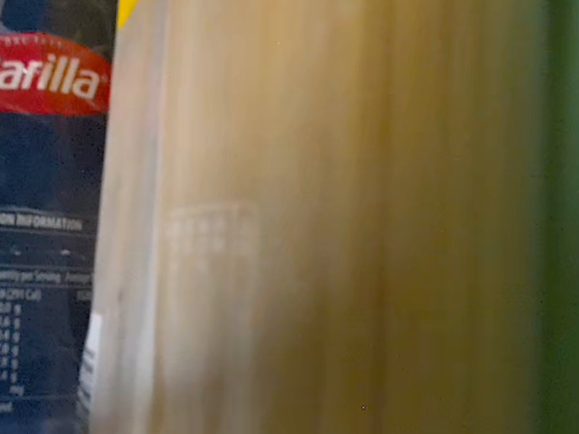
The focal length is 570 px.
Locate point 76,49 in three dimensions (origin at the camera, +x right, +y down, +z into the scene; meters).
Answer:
(-0.045, -0.033, 0.114)

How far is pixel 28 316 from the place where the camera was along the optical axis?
10.5 centimetres

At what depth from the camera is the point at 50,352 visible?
0.107m

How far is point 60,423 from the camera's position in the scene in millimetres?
109

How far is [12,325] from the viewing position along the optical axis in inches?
4.07

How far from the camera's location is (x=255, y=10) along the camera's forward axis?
0.061m

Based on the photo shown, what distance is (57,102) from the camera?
0.364 feet

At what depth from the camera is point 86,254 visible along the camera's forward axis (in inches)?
4.41

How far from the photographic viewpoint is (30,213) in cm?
10.6

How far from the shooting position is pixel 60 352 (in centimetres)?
10.8
